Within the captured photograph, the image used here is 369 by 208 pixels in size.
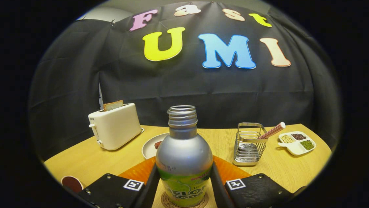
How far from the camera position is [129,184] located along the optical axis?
0.183 ft

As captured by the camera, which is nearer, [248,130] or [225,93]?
[248,130]

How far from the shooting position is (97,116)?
29.6cm

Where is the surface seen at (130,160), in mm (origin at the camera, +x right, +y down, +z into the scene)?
(-163, 188, 251)

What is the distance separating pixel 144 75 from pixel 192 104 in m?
0.384

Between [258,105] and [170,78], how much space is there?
53.9 cm

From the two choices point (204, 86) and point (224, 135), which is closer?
point (224, 135)

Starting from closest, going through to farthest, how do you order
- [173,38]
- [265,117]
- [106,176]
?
[106,176]
[265,117]
[173,38]

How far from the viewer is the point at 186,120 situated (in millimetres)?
95

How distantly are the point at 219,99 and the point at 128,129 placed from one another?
0.486 metres

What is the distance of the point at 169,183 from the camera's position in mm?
89

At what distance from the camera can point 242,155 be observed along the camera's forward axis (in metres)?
0.207

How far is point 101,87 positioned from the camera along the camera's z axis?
78.9cm

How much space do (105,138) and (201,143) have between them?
0.388 meters

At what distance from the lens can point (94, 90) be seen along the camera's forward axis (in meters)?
0.716

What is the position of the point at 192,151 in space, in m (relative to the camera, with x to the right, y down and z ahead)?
(0.008, 0.050, 0.091)

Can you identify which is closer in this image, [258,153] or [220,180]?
[220,180]

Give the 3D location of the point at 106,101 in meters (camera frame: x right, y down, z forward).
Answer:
(-0.701, -0.052, 0.789)

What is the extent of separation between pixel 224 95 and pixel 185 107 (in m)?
0.507

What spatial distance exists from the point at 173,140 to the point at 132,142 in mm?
362

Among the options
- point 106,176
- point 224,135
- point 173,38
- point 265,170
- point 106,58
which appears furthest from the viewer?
point 106,58

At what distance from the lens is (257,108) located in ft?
1.690

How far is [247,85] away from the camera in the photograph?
51.9 centimetres
